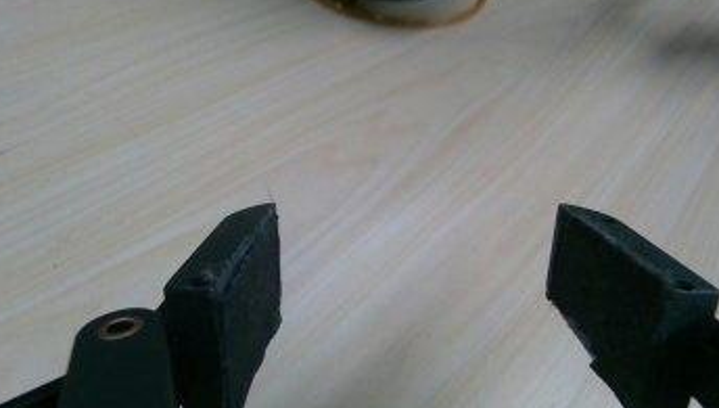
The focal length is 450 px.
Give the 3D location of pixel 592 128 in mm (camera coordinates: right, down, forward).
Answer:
(141, -45, 268)

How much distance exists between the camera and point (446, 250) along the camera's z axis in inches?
7.80

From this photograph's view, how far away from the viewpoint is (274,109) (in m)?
0.242

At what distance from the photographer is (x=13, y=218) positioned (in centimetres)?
18.2

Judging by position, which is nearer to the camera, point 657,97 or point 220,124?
point 220,124

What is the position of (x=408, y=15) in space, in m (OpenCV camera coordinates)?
(0.036, -0.136, 0.325)

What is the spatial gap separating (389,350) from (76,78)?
20.8 centimetres

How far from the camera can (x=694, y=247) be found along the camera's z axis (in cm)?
21.7

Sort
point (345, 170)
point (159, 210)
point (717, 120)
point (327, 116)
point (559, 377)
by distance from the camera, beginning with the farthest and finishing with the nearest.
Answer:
point (717, 120) > point (327, 116) > point (345, 170) > point (159, 210) > point (559, 377)

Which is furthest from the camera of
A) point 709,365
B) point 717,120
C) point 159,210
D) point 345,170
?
point 717,120

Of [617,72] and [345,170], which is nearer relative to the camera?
[345,170]

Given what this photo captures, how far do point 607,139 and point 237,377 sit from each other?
0.859ft

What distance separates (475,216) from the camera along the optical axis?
0.212 m

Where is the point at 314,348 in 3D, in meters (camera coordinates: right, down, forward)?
(-0.016, 0.052, 0.163)

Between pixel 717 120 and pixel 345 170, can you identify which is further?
pixel 717 120

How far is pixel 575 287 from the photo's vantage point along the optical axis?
0.090m

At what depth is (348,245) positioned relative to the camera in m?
0.193

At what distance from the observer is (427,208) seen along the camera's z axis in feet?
0.695

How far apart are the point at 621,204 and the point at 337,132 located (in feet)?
0.501

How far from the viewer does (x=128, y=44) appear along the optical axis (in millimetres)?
259

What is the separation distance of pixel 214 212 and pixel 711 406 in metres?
0.176

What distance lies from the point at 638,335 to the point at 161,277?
0.158 meters

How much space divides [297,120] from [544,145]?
138mm
